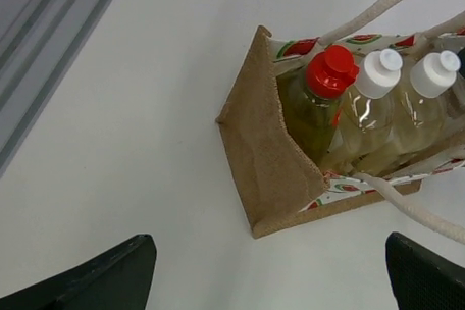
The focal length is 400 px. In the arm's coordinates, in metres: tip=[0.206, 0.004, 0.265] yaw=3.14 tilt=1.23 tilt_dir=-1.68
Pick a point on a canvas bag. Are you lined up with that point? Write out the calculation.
Canvas bag: pixel (285, 192)
Going straight down, the gripper lands at: (193, 299)
Offset right in the picture: about 0.059 m
Offset up in the picture: about 0.078 m
Picture right, in the arm's axes = (cos(yaw), sin(yaw)) = (cos(3.14), sin(3.14)) = (-1.000, 0.002)
Picture up, in the arm's axes = (-sin(yaw), cos(yaw)) = (-0.002, -1.000)
Move = offset right * picture right + offset up * picture up = 0.059 * (-1.000, 0.002) + 0.078 * (-0.002, -1.000) = (-0.059, -0.078) m
Target = tip + move = (0.206, 0.004) + (-0.059, -0.078) = (0.147, -0.074) m
Distance to move = sqrt((-0.059)^2 + (-0.078)^2) = 0.098 m
Lined up (within 0.02 m)? 0.098 >= 0.02, so no
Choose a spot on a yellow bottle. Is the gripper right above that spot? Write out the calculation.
Yellow bottle: pixel (312, 92)
Going straight down, the gripper lands at: (193, 299)
Offset right in the picture: about 0.053 m
Offset up in the picture: about 0.121 m
Picture right, in the arm's axes = (cos(yaw), sin(yaw)) = (cos(3.14), sin(3.14)) = (-1.000, 0.002)
Picture up, in the arm's axes = (-sin(yaw), cos(yaw)) = (-0.002, -1.000)
Move = offset right * picture right + offset up * picture up = 0.053 * (-1.000, 0.002) + 0.121 * (-0.002, -1.000) = (-0.053, -0.121) m
Target = tip + move = (0.206, 0.004) + (-0.053, -0.121) = (0.153, -0.117) m
Distance to move = sqrt((-0.053)^2 + (-0.121)^2) = 0.132 m
Lined up (within 0.02 m)? 0.132 >= 0.02, so no
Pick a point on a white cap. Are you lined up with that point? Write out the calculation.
White cap: pixel (432, 73)
Going straight down, the gripper lands at: (193, 299)
Offset right in the picture: about 0.154 m
Offset up in the picture: about 0.156 m
Picture right, in the arm's axes = (cos(yaw), sin(yaw)) = (cos(3.14), sin(3.14)) = (-1.000, 0.002)
Picture up, in the arm's axes = (-sin(yaw), cos(yaw)) = (-0.002, -1.000)
Move = offset right * picture right + offset up * picture up = 0.154 * (-1.000, 0.002) + 0.156 * (-0.002, -1.000) = (-0.154, -0.156) m
Target = tip + move = (0.206, 0.004) + (-0.154, -0.156) = (0.052, -0.152) m
Distance to move = sqrt((-0.154)^2 + (-0.156)^2) = 0.219 m
Lined up (within 0.02 m)? 0.219 >= 0.02, so no
